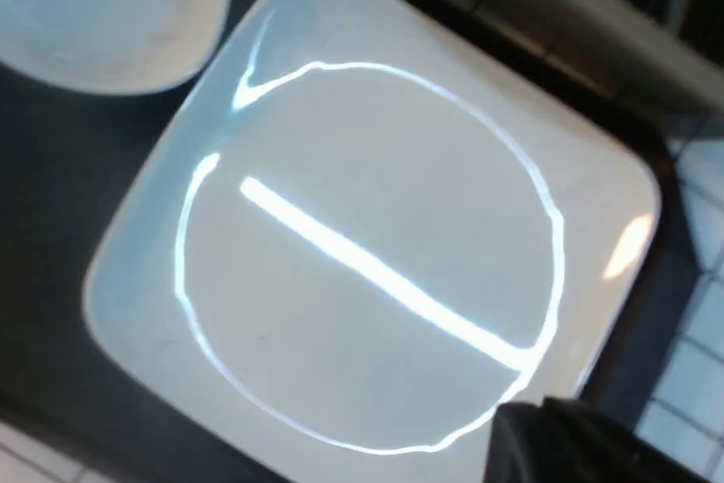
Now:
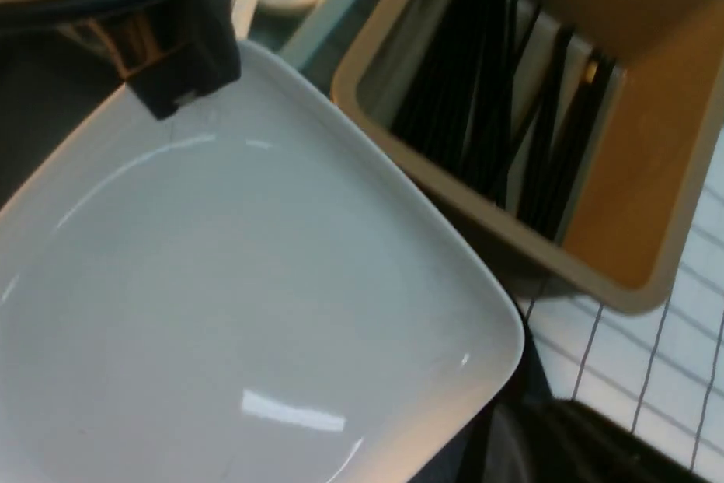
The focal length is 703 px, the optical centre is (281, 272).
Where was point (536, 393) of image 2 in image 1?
[675, 255]
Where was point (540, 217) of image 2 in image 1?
[709, 36]
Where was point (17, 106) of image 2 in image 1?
out of view
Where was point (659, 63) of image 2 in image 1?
out of view
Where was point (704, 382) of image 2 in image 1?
out of view
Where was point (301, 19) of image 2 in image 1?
out of view
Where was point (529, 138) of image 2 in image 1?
out of view
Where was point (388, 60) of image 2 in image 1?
out of view
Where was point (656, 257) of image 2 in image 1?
out of view
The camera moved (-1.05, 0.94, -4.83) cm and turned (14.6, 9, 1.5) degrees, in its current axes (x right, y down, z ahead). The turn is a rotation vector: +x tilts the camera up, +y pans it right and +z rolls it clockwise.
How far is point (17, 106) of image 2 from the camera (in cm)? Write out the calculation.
Match in image 1: out of view, so can't triangulate
Depth by eye ~ 43.5 cm
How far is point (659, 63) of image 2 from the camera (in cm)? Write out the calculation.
Match in image 1: out of view, so can't triangulate
Depth by eye ~ 55.3 cm
